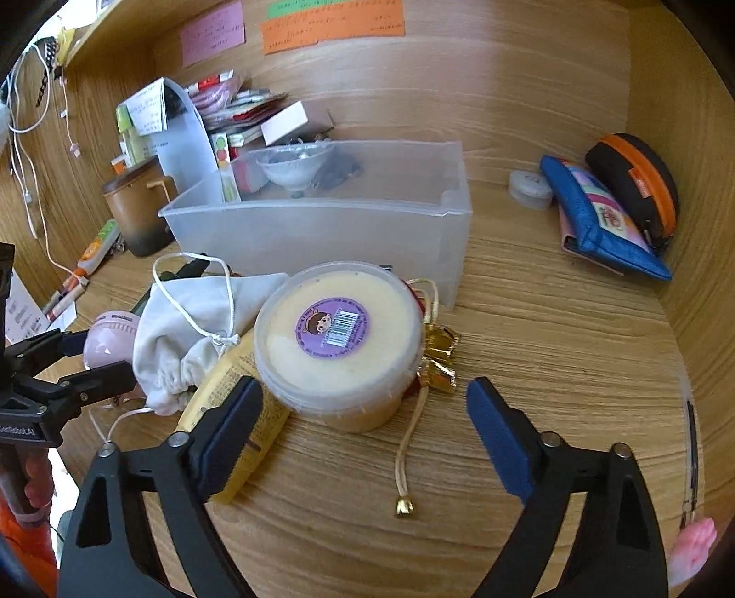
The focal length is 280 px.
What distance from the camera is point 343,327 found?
108 mm

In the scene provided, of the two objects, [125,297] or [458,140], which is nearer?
[125,297]

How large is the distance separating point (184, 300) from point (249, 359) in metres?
0.051

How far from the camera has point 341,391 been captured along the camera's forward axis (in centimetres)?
9.3

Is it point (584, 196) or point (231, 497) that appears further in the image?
point (584, 196)

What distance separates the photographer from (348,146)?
0.272 meters

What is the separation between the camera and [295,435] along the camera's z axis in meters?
0.140

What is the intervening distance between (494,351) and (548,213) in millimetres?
244

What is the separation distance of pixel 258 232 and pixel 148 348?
0.368 feet

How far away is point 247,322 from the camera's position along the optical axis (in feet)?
0.485

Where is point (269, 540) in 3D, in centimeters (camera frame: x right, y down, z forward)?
(-4.5, 11.3, 9.8)

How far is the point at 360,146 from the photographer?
26.9cm

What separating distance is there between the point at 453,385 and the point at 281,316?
3.91 inches

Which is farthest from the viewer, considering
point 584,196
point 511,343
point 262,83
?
point 262,83

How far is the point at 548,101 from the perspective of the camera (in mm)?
232

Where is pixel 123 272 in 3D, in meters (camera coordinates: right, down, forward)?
(-0.320, -0.046, 0.279)

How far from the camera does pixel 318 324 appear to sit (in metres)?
0.111

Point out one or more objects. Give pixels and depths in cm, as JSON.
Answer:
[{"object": "lidded tub", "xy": [338, 341], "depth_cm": 10.5}, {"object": "worktop", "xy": [551, 368], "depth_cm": 15.2}]
